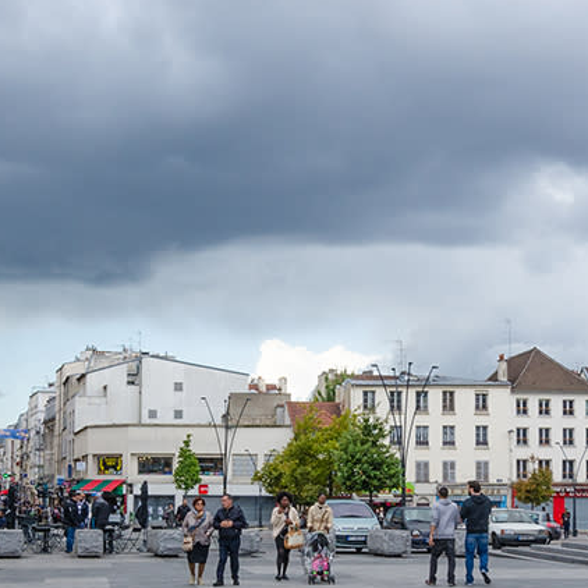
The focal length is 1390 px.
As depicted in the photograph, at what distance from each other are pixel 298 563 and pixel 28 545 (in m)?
10.5

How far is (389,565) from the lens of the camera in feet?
107

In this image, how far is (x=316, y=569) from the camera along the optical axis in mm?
24779

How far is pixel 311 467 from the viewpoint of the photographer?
80101 millimetres

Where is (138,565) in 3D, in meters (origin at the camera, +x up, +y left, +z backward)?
(-6.33, 3.63, -32.51)

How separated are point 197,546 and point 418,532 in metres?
16.5

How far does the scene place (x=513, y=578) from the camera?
89.0ft

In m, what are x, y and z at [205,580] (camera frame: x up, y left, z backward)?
(-5.43, 1.68, -26.46)

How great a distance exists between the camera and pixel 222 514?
25.3 m

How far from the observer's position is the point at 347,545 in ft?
132

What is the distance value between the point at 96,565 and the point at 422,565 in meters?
7.61

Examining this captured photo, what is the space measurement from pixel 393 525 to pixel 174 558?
10.1 meters

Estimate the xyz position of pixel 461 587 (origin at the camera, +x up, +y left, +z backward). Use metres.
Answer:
(-5.07, -2.90, -24.29)

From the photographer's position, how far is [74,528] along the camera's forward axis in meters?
39.5

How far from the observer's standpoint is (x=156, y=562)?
33.8 m

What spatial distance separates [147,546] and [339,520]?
5588 mm

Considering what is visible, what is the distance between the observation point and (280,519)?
26.5m

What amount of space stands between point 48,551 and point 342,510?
8870 millimetres
